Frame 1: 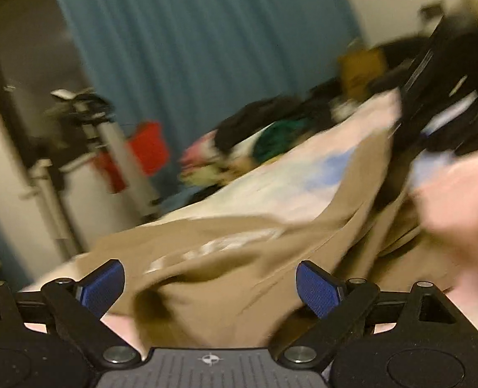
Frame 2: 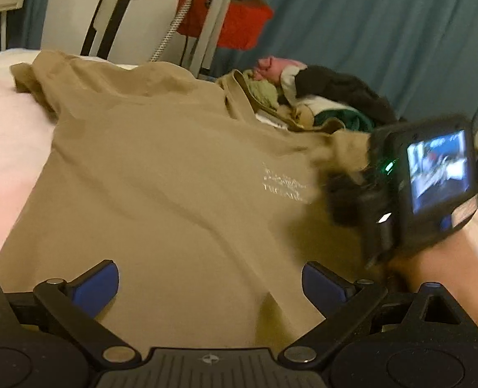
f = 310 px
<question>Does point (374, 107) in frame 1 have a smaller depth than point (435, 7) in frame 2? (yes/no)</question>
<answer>Yes</answer>
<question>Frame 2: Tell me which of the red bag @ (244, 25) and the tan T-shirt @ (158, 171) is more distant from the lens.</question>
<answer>red bag</answer>
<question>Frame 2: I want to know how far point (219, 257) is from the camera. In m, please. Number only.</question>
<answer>0.22</answer>
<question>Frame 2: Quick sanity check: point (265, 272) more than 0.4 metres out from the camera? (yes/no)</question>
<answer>No</answer>
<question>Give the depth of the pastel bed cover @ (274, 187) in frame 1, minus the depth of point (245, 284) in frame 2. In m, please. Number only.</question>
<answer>0.34</answer>
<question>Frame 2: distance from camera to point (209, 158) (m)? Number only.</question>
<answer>0.31</answer>
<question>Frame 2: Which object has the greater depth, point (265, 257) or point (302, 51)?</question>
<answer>point (302, 51)</answer>
